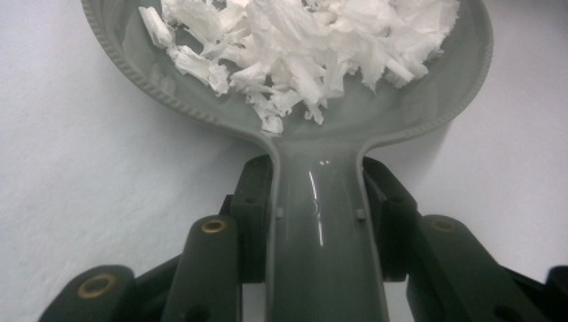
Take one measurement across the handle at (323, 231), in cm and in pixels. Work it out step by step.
Physical span ~ 2.7 cm
Edges: (269, 231), (371, 231)
Span in pixels = 371 - 269 = 102 px
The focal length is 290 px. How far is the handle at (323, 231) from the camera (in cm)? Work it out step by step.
Distance from the camera = focal length * physical span / span in pixels = 290 * 2.7 / 102 = 7.7 cm
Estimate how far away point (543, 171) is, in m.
0.153
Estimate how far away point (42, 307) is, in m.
0.096
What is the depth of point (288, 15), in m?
0.121
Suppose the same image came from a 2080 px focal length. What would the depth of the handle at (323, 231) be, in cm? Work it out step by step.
Distance from the camera = focal length * physical span / span in pixels = 2080 * 2.7 / 102 = 55.1 cm
